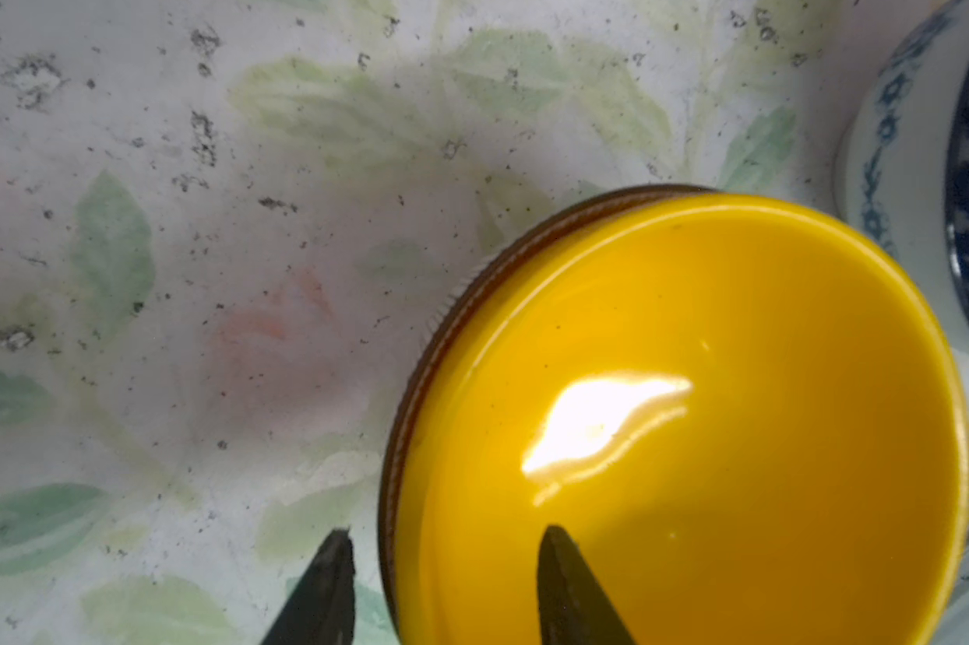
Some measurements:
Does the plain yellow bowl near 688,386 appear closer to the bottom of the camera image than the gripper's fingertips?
no

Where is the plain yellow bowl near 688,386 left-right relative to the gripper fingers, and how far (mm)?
right 57

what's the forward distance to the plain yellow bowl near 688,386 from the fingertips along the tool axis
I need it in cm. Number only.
3.5

